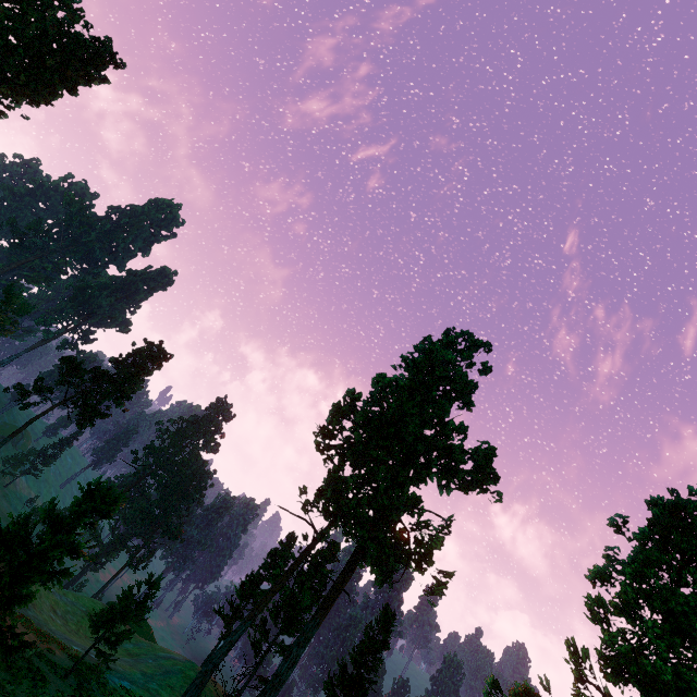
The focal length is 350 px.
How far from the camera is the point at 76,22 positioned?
152 ft

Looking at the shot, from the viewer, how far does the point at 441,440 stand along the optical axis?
29234mm

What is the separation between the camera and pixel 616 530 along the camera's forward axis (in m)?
15.5

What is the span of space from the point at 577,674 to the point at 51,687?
24.9 meters

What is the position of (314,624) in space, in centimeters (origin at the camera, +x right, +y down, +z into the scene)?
(-230, 1853, 2339)

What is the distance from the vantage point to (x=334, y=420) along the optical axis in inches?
1134

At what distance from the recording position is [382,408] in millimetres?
30312

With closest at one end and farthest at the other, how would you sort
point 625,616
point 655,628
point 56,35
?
point 655,628, point 625,616, point 56,35

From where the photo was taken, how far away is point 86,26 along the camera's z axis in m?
33.3

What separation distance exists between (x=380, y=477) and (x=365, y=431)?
436 centimetres

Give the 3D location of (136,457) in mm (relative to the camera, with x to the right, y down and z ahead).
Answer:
(-40761, 21062, 67062)

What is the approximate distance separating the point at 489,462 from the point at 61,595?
1832 inches

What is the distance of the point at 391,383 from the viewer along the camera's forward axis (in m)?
27.4

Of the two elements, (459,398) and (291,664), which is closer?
(291,664)

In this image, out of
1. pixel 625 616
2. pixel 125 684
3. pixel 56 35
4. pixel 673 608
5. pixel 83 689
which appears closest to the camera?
pixel 673 608

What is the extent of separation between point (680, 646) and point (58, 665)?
31.2 meters

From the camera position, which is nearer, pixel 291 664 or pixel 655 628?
pixel 655 628

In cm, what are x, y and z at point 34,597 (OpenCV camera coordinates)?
(-1151, 912, 1277)

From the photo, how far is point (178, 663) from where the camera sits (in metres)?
35.0

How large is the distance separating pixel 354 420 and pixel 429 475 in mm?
8354

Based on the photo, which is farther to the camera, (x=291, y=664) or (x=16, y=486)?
(x=16, y=486)

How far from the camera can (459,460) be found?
26094 mm

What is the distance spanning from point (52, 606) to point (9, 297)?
42204 millimetres
